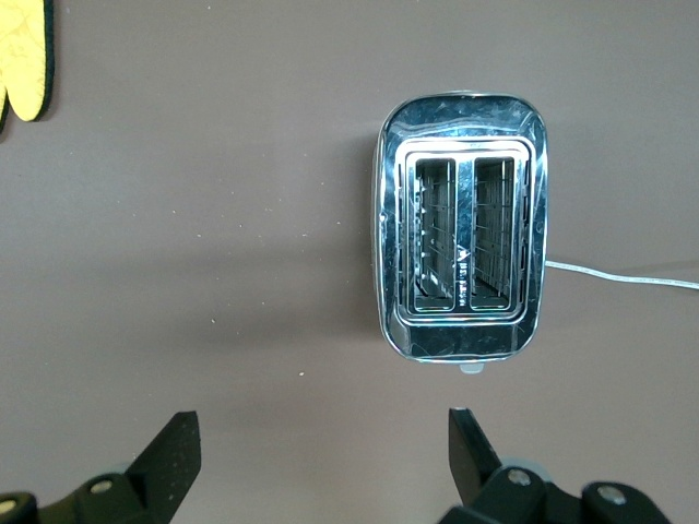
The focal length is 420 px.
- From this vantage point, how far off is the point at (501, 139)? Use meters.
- That's 0.365 m.
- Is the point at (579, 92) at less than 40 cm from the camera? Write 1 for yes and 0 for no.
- 0
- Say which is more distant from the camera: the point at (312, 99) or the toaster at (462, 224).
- Probably the point at (312, 99).
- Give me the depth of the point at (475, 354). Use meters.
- Around 0.398 m.
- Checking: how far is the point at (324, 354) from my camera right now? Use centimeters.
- The point at (324, 354) sits about 58.5 cm away.
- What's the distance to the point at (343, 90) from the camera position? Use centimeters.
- Depth: 53.0 cm.
